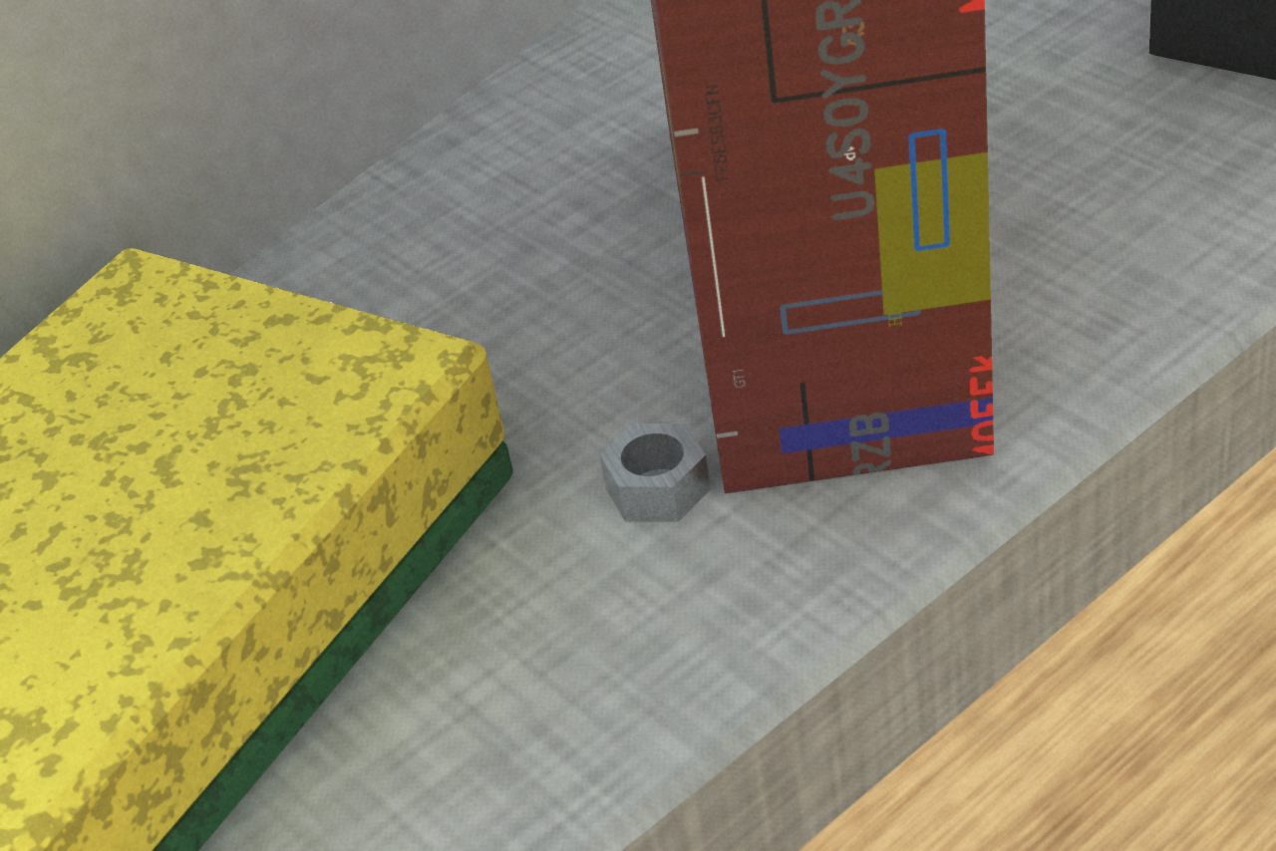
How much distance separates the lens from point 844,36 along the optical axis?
0.24 meters

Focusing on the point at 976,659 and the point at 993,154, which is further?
the point at 993,154

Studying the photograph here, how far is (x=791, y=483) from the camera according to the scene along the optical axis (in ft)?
0.93

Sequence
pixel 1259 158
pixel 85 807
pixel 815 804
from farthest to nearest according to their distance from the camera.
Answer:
1. pixel 1259 158
2. pixel 815 804
3. pixel 85 807

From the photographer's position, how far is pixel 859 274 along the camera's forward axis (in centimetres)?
25.9

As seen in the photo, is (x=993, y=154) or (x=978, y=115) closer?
(x=978, y=115)

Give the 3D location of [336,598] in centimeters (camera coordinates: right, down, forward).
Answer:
(-3.8, 2.2, 25.9)

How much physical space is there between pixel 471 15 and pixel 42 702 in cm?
17.0

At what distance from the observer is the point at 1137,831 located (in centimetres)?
132.1

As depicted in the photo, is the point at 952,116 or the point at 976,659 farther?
the point at 976,659

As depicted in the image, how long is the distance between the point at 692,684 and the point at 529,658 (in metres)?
0.02

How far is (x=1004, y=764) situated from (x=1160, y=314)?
1.11m

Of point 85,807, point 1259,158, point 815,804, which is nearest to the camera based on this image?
point 85,807

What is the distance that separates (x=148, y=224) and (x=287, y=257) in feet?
0.09

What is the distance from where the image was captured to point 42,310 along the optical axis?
1.013 ft

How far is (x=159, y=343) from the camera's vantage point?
28.5 cm

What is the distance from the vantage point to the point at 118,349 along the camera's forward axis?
28.5cm

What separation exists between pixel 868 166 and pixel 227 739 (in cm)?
10.3

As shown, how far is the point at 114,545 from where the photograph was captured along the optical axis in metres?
0.26

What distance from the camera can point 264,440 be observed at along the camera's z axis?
0.27 metres

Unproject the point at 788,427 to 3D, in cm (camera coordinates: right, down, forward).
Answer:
(2.0, 0.0, 27.5)

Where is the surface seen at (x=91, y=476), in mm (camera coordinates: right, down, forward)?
(-70, 7, 265)

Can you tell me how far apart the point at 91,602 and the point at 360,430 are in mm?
40
